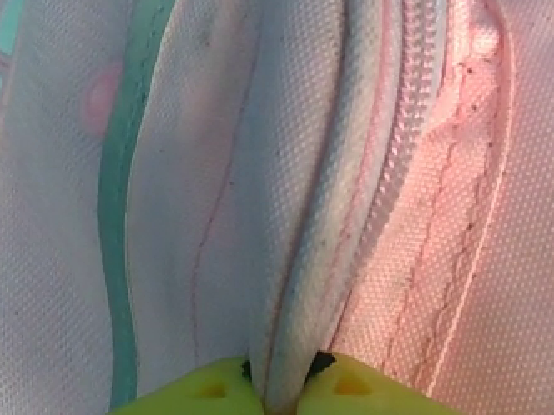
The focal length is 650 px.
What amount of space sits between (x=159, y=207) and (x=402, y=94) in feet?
0.167

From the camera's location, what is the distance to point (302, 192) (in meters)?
0.084

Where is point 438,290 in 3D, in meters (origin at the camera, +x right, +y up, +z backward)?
(0.024, -0.012, -0.099)

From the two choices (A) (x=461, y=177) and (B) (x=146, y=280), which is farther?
(B) (x=146, y=280)

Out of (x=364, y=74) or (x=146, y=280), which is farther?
(x=146, y=280)

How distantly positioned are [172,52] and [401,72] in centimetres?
4.6

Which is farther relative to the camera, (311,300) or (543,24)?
(543,24)

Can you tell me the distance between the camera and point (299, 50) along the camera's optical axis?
0.086 meters

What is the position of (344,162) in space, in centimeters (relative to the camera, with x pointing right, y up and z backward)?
(0.9, 0.6, -8.2)

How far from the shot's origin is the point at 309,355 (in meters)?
0.082

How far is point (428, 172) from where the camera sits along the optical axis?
9.5 centimetres

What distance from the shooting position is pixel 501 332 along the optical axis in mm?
100

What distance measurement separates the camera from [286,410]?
7.6cm

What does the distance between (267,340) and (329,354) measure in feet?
0.033

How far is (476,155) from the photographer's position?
0.100 m

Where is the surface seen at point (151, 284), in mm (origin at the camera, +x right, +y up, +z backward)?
(-23, -14, -119)

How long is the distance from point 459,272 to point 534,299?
0.012 meters

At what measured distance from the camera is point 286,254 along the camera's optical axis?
0.083 m

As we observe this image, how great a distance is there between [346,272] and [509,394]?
35mm

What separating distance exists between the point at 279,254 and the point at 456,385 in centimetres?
3.8

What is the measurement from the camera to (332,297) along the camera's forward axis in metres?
0.083
